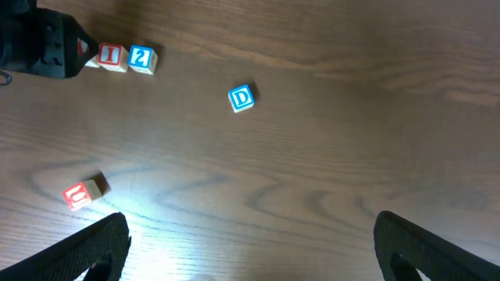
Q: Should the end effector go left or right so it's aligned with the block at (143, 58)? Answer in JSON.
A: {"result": "left"}
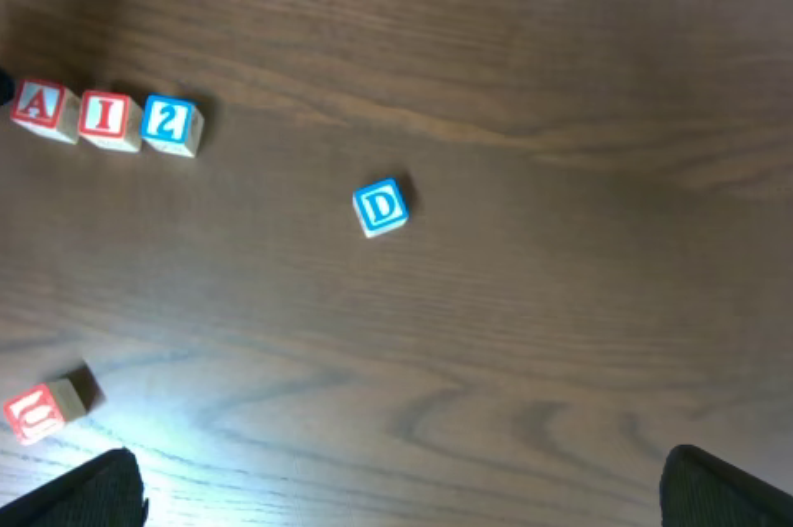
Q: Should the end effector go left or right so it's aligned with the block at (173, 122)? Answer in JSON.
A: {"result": "left"}
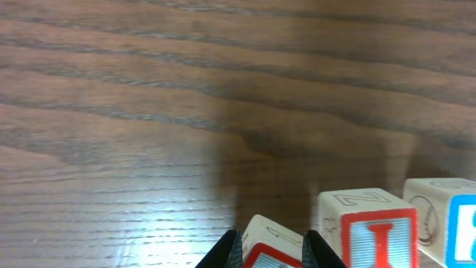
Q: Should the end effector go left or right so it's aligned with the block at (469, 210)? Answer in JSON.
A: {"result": "right"}
